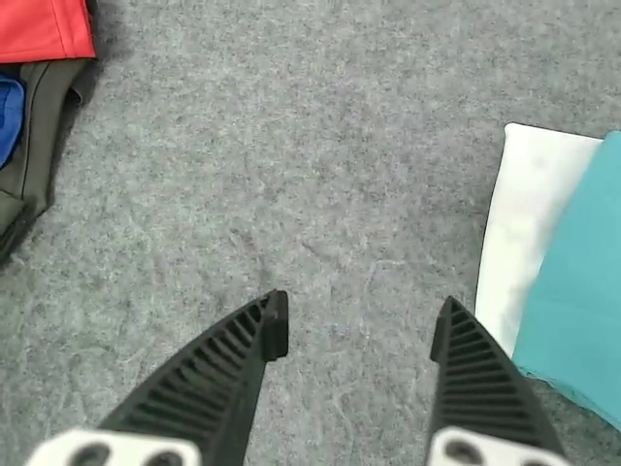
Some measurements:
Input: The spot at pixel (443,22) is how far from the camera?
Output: Its depth is about 291 mm.
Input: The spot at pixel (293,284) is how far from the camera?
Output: Its depth is about 272 mm.
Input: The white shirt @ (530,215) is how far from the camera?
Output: Its depth is about 243 mm.
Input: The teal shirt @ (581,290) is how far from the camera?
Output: Its depth is about 210 mm.
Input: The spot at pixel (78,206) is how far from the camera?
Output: Its depth is about 301 mm.
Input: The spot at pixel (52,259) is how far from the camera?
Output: Its depth is about 295 mm.
